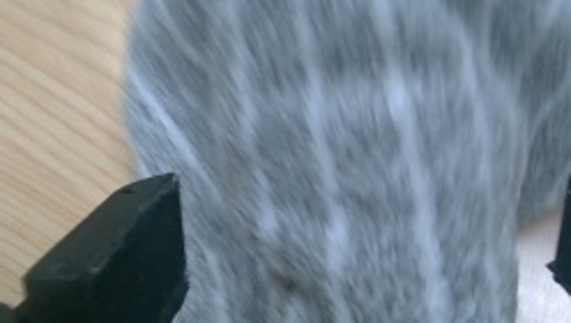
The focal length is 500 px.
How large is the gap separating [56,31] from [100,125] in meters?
0.045

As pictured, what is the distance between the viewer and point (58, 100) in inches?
6.95

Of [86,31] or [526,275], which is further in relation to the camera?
[86,31]

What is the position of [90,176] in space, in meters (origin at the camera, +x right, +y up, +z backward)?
(-0.061, -0.005, -0.164)

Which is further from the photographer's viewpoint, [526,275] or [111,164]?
[111,164]

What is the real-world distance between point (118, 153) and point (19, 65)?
0.176 ft

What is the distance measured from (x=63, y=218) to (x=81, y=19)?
75 millimetres

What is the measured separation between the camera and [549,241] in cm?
12.9

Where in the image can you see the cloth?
(360, 162)

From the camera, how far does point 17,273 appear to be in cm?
15.4

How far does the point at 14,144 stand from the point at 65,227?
0.119ft

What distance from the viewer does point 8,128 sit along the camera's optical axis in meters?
0.175

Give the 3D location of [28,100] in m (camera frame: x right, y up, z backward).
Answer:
(-0.087, 0.021, -0.178)

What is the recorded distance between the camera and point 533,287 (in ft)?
0.434

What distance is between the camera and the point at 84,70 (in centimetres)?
18.0

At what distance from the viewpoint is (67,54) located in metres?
0.183

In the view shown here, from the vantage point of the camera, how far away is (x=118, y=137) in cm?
16.8
